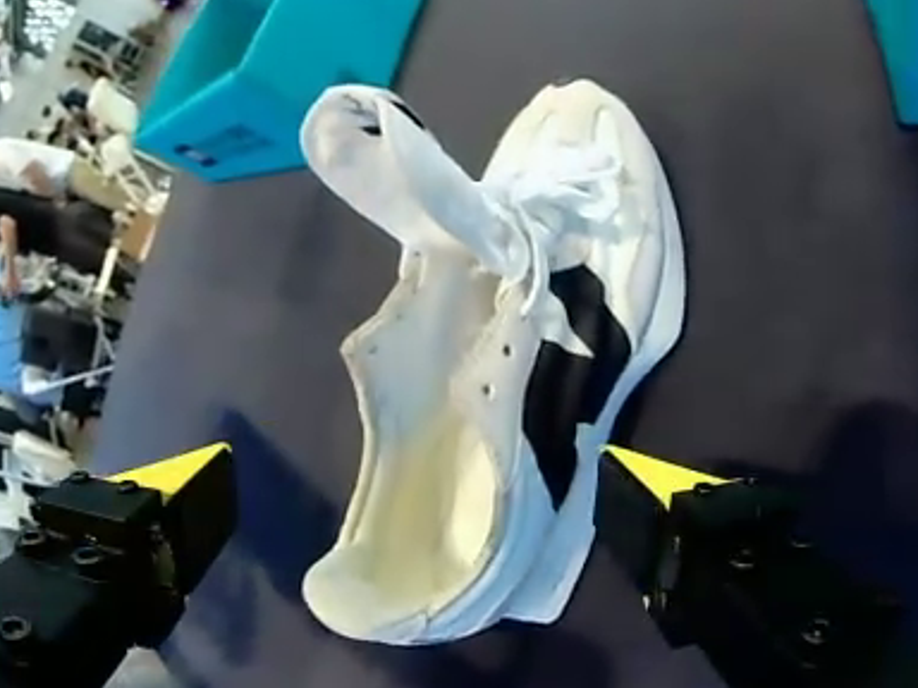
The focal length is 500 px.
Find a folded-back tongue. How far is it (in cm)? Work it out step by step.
Position in the image: (366, 144)
Edges: (319, 99), (486, 266)
Size in the image = √((486 - 319)² + (266 - 99)²) = 236 px
True size ≈ 8.4 cm
Depth = focal length · true size / size in the image = 500 · 8.4 / 236 = 17.8 cm
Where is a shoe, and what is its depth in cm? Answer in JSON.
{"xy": [531, 311], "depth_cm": 17.5}
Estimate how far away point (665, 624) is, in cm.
6.6
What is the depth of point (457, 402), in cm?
15.7
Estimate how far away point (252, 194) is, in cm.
58.1
